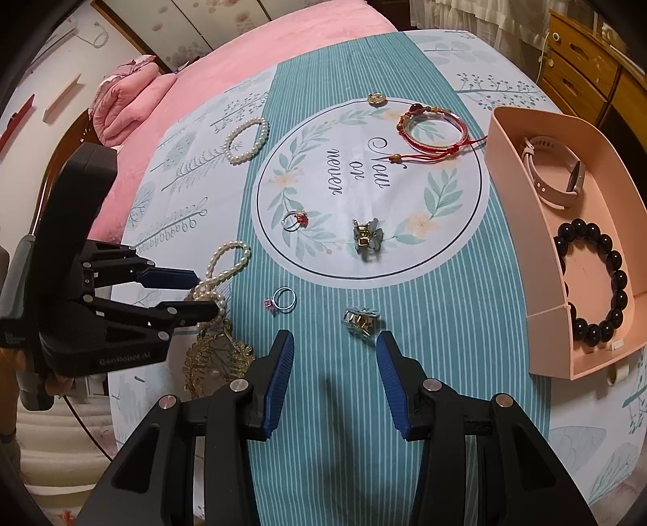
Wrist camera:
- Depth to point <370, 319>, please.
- In camera coordinates, point <370, 319> has a depth of 14.5 cm.
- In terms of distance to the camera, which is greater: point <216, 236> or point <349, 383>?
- Comparing point <216, 236> with point <349, 383>, the object at greater depth is point <216, 236>.
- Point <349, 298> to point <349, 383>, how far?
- In the real scene, point <349, 298> and point <349, 383> are separated by 5.4 cm, point to point.
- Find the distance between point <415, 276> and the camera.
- Point <415, 276> is at a depth of 15.1 cm.
